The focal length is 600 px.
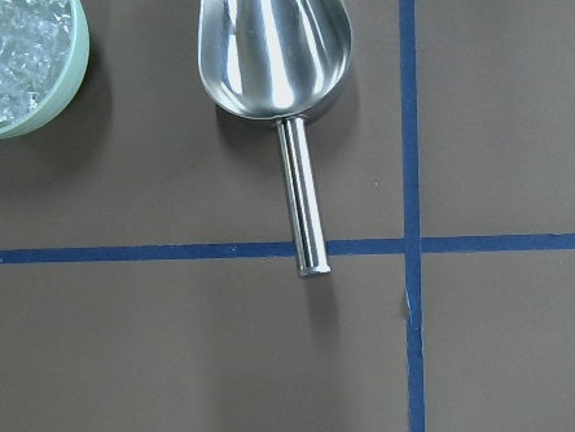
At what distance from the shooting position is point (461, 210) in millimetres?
381

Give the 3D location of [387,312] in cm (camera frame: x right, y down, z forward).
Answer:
(6.5, 6.2, 38.3)

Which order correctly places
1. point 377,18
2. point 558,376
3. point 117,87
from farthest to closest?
point 117,87
point 377,18
point 558,376

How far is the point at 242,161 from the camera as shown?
16.13 inches

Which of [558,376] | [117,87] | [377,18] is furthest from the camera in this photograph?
[117,87]

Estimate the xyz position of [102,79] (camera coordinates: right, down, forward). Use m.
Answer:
(-0.130, -0.096, 0.433)

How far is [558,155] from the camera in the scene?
14.74 inches

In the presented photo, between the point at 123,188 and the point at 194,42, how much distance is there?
4.44 inches

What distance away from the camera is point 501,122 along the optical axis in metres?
0.382

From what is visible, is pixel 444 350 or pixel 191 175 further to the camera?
pixel 191 175

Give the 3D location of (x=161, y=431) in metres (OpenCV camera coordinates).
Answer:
(-0.085, 0.145, 0.401)

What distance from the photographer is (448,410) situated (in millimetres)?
371

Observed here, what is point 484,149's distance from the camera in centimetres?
38.3

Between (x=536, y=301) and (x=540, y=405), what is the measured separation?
0.211 feet

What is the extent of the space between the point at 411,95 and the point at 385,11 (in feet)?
0.196

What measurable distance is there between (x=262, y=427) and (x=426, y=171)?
0.199 meters

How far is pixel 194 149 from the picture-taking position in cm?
41.6

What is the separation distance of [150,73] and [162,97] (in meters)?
0.020

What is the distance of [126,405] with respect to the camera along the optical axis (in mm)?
407

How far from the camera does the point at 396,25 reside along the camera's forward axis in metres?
0.400

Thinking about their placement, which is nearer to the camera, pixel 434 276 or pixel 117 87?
pixel 434 276

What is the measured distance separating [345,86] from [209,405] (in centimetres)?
23.1

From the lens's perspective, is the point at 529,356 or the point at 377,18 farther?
the point at 377,18
